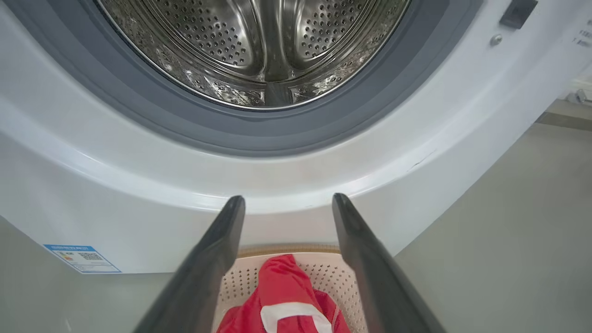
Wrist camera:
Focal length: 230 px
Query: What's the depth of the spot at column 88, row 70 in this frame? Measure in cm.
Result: Roughly 17.7 centimetres from the viewpoint.
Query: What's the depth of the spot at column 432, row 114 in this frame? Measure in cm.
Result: Roughly 22.2 centimetres from the viewpoint.
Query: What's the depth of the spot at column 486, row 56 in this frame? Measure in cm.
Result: Roughly 18.3 centimetres from the viewpoint.
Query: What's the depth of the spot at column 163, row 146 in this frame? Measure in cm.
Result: Roughly 23.3 centimetres from the viewpoint.
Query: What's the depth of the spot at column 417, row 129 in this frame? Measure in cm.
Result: Roughly 23.4 centimetres from the viewpoint.
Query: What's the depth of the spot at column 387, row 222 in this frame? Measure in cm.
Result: Roughly 33.6 centimetres from the viewpoint.
